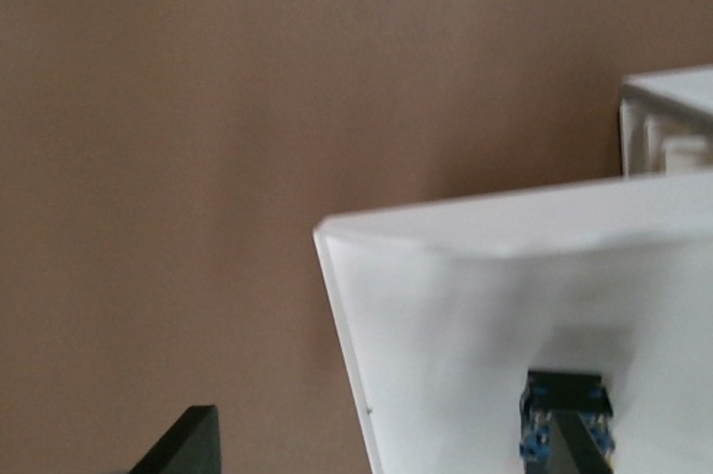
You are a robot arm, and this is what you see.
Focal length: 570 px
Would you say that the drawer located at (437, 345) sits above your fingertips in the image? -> Yes
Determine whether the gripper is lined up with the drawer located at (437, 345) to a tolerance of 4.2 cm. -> Yes
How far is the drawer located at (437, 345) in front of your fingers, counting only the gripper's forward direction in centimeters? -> 8
